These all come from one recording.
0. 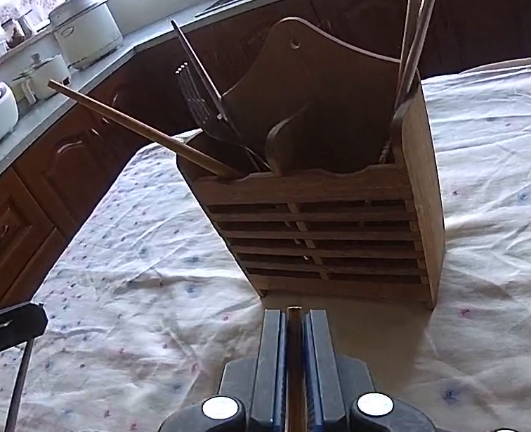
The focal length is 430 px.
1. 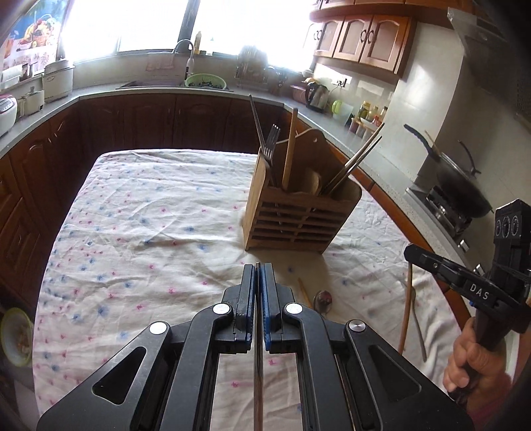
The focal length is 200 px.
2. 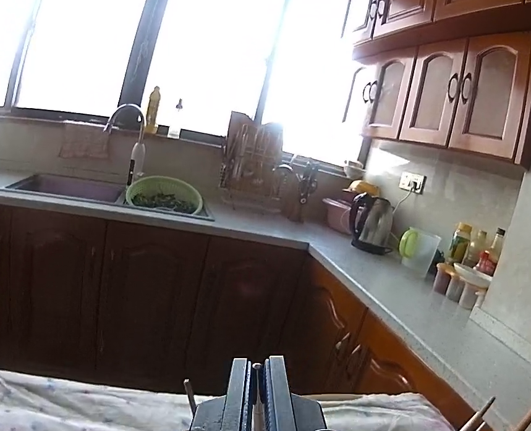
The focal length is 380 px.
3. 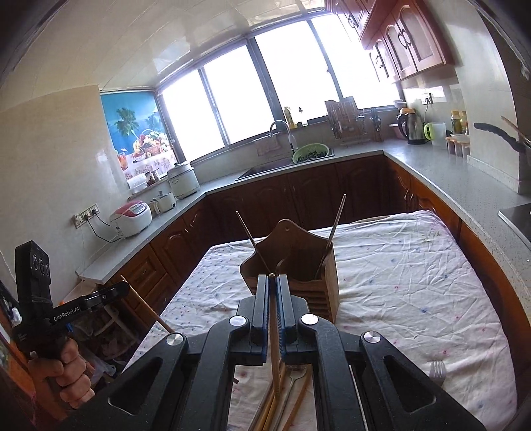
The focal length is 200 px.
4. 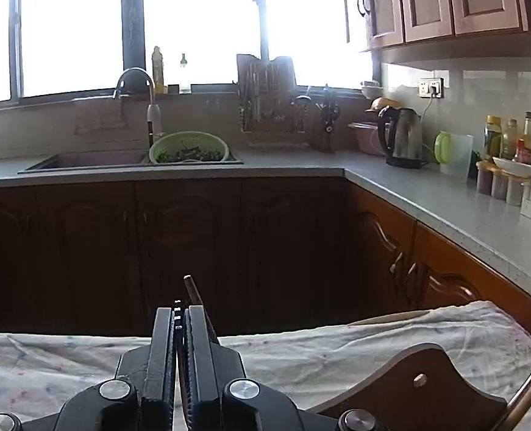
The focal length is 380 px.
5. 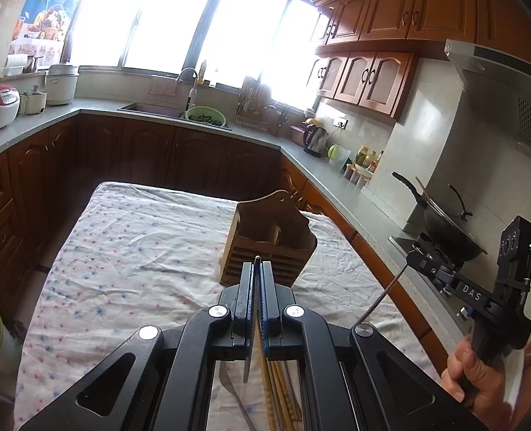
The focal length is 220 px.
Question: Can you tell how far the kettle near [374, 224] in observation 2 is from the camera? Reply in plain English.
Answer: The kettle near [374, 224] in observation 2 sits about 150.9 centimetres away.

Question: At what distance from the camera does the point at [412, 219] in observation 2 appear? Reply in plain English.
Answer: 168.1 centimetres or so.

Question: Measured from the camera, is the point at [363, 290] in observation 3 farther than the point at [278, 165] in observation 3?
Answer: No

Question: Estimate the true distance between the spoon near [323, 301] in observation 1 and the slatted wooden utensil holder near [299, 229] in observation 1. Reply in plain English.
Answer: ~11.2 centimetres

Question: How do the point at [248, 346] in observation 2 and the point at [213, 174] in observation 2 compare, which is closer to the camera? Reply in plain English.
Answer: Going with the point at [248, 346] in observation 2.

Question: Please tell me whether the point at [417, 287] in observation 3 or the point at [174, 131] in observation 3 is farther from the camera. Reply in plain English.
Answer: Looks like the point at [174, 131] in observation 3.

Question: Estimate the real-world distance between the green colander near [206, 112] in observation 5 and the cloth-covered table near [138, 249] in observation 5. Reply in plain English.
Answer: Straight line: 148.9 centimetres.

